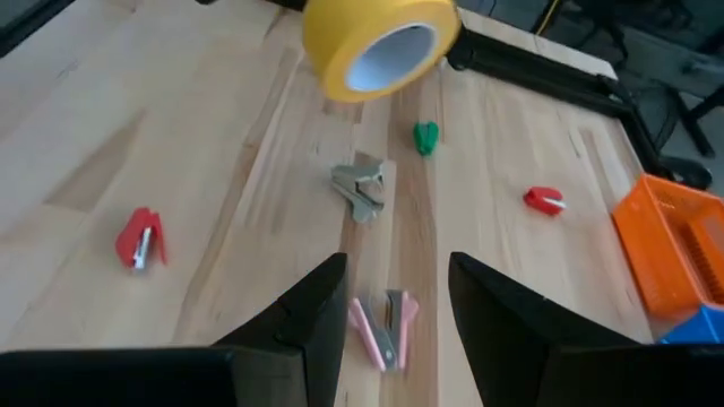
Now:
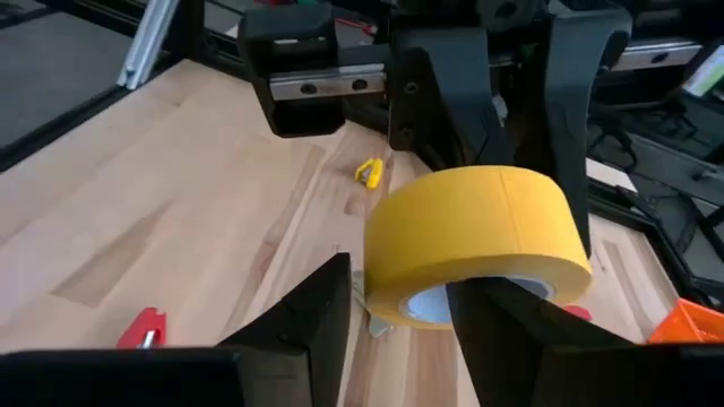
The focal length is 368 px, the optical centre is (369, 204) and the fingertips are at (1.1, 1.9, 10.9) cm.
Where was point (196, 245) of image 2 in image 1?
[177, 152]
